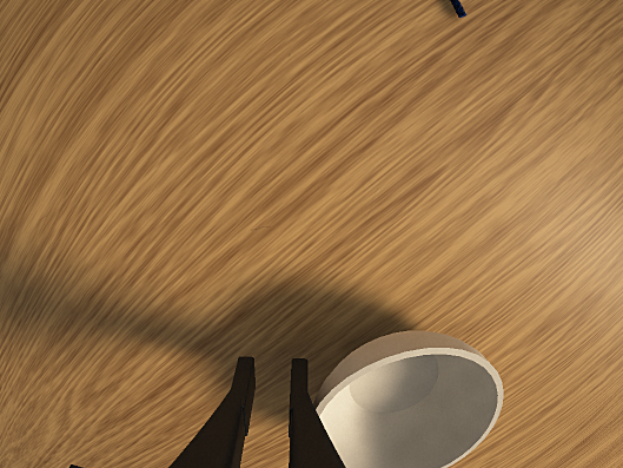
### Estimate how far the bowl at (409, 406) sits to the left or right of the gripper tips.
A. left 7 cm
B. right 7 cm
B

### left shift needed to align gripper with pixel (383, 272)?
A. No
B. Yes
A

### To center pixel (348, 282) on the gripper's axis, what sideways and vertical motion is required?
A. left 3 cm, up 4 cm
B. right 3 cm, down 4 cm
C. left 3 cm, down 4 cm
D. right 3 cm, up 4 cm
D

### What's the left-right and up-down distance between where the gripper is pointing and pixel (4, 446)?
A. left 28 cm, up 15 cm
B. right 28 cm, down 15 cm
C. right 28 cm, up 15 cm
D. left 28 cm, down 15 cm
D

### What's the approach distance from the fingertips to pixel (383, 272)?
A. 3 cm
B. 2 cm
B

